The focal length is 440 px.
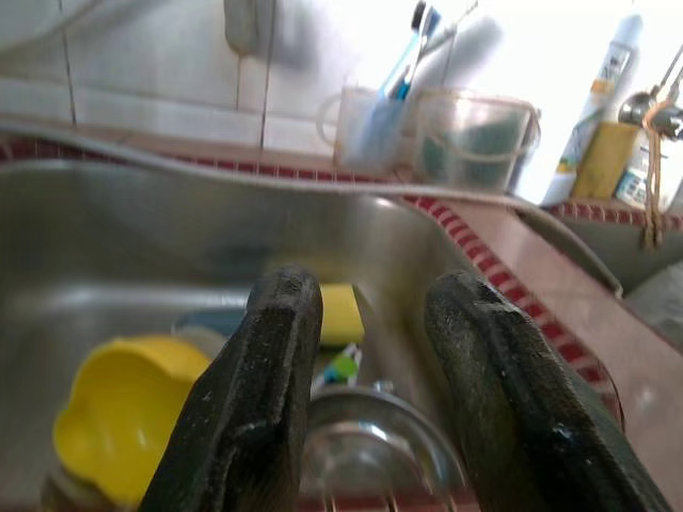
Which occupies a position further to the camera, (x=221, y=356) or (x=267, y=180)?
(x=267, y=180)

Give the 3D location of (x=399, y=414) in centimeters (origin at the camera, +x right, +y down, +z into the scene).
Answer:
(4.4, 12.7, 34.1)

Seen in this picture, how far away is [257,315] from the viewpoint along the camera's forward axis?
0.07 m

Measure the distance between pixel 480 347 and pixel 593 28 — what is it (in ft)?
1.42

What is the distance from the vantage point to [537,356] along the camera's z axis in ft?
0.22

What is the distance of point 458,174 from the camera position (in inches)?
16.06

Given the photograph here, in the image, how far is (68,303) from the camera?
0.40m

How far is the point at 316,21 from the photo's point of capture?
0.43 meters

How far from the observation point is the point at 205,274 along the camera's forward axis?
0.44 m

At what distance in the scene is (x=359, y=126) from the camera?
0.42 meters

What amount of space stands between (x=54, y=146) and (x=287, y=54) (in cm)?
23.1

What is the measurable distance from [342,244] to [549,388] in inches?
15.27

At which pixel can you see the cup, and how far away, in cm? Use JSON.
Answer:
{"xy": [118, 411], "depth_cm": 26.0}

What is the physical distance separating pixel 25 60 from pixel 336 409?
423mm

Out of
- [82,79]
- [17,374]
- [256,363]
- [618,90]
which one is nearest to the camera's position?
[256,363]

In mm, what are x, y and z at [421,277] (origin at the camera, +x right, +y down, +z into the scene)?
(71, 22, 401)

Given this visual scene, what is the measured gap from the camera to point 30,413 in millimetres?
317

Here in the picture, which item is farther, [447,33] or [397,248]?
[397,248]
